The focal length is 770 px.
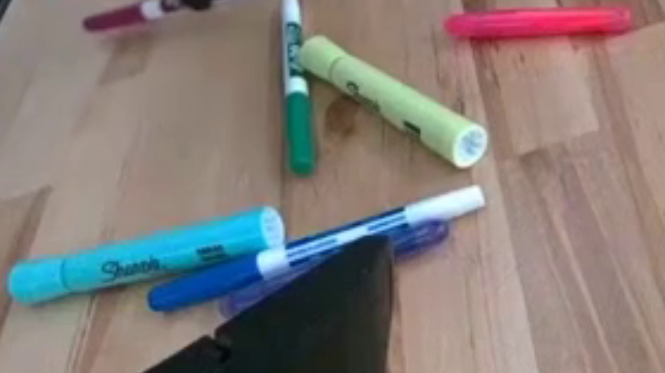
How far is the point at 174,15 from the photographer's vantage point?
19.45 inches

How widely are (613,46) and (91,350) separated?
0.809 feet

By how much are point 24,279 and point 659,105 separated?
0.27 m

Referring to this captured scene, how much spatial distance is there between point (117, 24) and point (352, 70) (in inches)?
7.89

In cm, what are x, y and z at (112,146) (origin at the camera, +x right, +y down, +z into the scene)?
(-10.8, -2.2, 42.7)

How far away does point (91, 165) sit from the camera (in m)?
0.42

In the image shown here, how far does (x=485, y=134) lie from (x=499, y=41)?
0.222 feet

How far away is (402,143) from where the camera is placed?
1.095 ft

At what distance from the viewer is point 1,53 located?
1.813ft

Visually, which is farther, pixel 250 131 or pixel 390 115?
pixel 250 131

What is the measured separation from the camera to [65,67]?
0.51 m

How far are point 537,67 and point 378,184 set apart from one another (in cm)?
8.6

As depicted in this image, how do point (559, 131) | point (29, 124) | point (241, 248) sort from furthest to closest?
point (29, 124) > point (241, 248) > point (559, 131)

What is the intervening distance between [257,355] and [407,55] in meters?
0.31

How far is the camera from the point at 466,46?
1.169ft

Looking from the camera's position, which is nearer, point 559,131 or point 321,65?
point 559,131

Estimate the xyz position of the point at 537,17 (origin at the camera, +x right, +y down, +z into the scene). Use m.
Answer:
(0.092, -0.076, 0.333)

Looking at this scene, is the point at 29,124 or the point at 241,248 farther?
the point at 29,124

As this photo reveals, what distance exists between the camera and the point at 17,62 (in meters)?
0.54

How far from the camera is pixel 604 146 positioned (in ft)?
0.93

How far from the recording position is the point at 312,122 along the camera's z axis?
36.8 cm

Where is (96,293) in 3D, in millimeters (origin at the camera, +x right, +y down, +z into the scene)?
(-96, 44, 359)

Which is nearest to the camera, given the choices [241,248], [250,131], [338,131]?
[241,248]
